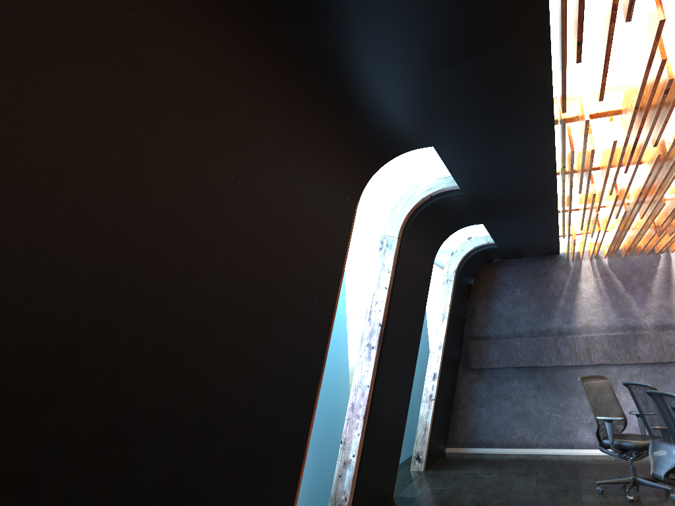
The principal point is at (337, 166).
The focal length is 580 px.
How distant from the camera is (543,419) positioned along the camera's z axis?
916cm

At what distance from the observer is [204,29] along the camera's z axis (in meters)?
2.43

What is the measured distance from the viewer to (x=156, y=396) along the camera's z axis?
2513 millimetres

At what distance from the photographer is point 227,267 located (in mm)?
2917

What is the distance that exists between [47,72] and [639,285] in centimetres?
962

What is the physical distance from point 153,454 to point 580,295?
27.9ft

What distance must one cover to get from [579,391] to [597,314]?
48.9 inches

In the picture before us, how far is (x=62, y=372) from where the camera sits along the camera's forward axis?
202 cm

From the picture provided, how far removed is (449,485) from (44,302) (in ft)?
21.8

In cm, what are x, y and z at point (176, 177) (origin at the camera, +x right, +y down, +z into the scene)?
(-69, 5, 248)

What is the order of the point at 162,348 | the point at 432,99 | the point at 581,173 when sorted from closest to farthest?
the point at 162,348 → the point at 432,99 → the point at 581,173

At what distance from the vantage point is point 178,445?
2.70 m

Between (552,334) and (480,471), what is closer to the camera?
(480,471)

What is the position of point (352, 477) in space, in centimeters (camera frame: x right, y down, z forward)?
(14, 281, 522)

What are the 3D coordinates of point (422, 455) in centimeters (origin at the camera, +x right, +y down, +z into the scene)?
(119, 406, 811)

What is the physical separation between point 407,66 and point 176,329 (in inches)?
70.6

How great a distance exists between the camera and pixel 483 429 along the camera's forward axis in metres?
9.42

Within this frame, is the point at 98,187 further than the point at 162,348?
No

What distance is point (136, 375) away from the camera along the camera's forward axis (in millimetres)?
2381

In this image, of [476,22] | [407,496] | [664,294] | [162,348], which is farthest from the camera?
[664,294]

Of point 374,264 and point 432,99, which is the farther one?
point 374,264

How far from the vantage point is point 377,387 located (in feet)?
18.1

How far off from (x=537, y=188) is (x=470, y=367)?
5.19m
